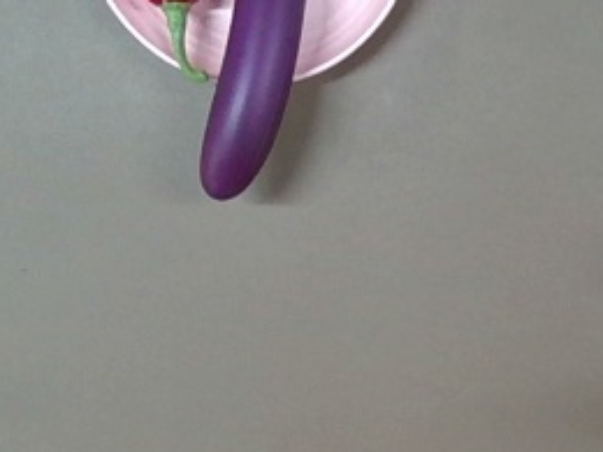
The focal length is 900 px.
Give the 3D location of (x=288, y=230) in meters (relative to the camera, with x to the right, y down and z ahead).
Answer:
(-0.007, 0.004, 0.589)

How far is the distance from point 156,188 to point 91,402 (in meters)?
0.153

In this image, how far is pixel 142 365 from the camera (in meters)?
0.620

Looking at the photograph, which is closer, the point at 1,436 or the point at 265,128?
the point at 265,128

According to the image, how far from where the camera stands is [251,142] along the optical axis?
52.6 centimetres

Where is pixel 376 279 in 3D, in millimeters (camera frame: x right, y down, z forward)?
(49, 34, 580)

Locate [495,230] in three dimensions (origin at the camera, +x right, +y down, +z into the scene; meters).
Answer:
(0.122, 0.002, 0.561)

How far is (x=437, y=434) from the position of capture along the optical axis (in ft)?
1.909

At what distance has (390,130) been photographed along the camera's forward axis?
22.43 inches

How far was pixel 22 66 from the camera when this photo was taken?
61.5cm

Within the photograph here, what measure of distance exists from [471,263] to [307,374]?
0.432 feet

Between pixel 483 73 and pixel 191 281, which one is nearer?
pixel 483 73

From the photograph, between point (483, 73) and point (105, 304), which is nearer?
point (483, 73)

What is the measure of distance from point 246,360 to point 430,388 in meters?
0.122

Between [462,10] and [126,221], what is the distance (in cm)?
25.1

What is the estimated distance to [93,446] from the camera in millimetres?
634

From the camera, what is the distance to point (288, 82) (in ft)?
1.727

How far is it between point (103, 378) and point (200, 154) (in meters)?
0.184

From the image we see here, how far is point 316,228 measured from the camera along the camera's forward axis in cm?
58.5

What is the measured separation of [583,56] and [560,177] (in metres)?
0.073

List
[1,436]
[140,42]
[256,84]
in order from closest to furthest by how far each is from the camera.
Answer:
[256,84], [140,42], [1,436]

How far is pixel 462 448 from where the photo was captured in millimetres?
579

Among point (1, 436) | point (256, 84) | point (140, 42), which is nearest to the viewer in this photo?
point (256, 84)
